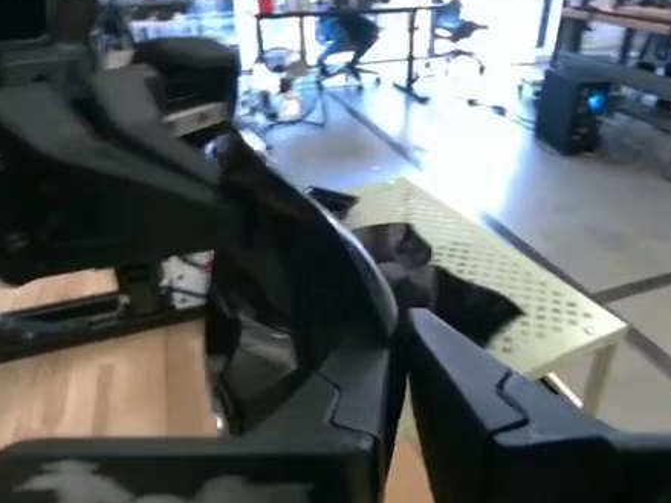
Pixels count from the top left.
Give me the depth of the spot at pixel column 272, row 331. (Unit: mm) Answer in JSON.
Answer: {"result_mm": 134}
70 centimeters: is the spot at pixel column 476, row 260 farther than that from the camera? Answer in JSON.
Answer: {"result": false}
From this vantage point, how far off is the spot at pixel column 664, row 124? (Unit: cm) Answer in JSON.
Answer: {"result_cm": 310.4}
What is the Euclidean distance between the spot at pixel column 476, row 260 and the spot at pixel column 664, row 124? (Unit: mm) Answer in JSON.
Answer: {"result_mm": 3444}
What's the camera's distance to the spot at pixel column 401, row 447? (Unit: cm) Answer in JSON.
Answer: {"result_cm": 45.4}
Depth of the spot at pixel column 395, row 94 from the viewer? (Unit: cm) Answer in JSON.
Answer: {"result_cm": 484.0}
